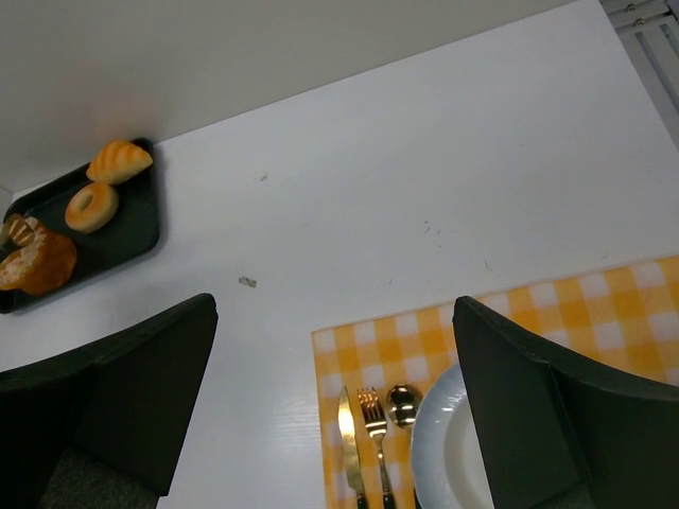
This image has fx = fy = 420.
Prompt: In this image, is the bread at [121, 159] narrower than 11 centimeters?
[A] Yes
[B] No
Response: A

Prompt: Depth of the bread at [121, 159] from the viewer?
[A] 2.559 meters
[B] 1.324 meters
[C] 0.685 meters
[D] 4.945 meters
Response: C

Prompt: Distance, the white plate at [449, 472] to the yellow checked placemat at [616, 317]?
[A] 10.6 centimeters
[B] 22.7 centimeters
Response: B

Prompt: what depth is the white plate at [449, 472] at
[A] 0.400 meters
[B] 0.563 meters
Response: A

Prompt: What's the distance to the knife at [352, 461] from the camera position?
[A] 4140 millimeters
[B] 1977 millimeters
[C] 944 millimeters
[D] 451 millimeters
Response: D

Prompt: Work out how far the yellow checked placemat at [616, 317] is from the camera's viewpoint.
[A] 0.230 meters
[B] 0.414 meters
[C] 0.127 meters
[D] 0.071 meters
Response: B

